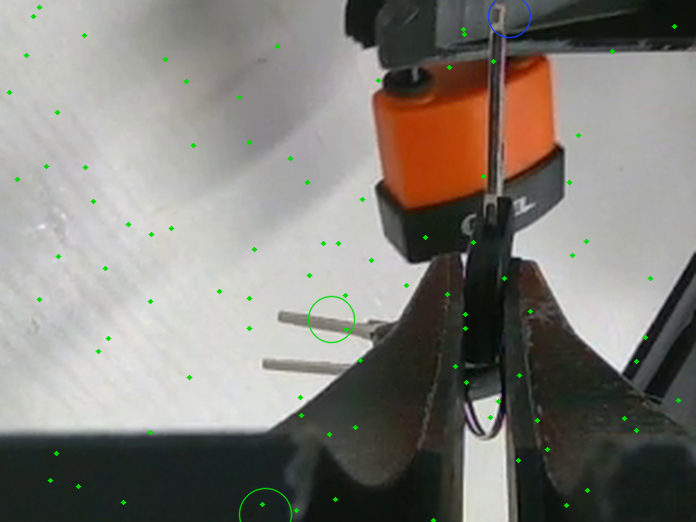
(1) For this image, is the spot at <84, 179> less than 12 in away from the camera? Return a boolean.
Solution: True
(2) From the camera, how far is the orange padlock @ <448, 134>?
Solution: Approximately 7.4 in
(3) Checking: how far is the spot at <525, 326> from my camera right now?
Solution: Approximately 4.3 in
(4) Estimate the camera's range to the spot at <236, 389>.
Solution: Approximately 9.9 in
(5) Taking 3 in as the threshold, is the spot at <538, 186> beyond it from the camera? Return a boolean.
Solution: True
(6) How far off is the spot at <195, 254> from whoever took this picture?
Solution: Approximately 9.3 in
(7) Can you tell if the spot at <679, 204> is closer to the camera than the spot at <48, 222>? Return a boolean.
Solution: False
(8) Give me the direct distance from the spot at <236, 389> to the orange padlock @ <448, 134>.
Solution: Approximately 4.0 in
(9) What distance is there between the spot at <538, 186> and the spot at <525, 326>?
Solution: Approximately 3.4 in
